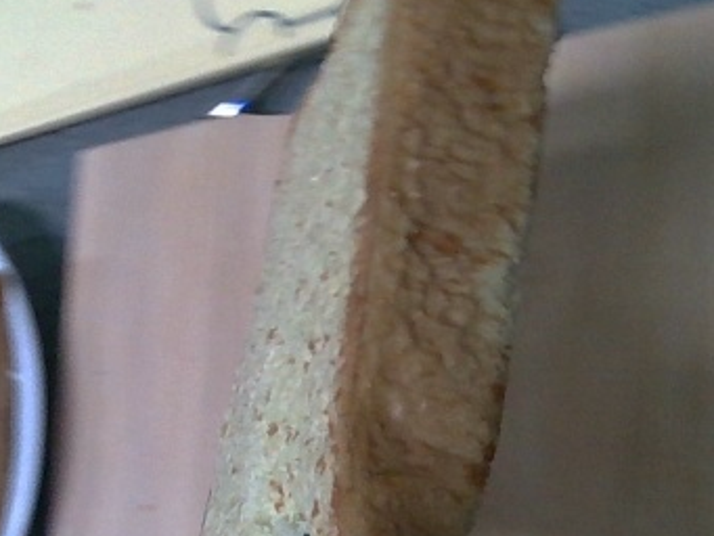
Prompt: Compute the depth of pixel (601,103) in camera coordinates. (Unit: cm) Format: JSON
Response: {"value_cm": 20.9}

Prompt: Calculate the distance from pixel (470,11) to pixel (390,361). (Unit: cm) Format: JSON
Response: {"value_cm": 3.6}

Prompt: How far does pixel (235,95) lie from the point of view of this shot in cm? Format: JSON
Response: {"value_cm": 29.1}

Prompt: Taking pixel (438,279) as the reference, how far behind it is pixel (181,76) in depth in cm? Format: JSON
Response: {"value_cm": 21.7}

Prompt: How far does the camera sit from pixel (365,155) in cm? Format: JSON
Response: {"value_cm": 8.6}

Prompt: i need the depth for pixel (390,361)
(Unit: cm) Format: JSON
Response: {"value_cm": 7.9}

Prompt: I want to know how far pixel (601,103) is from pixel (181,76). (Unit: cm) Format: JSON
Response: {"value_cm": 15.2}

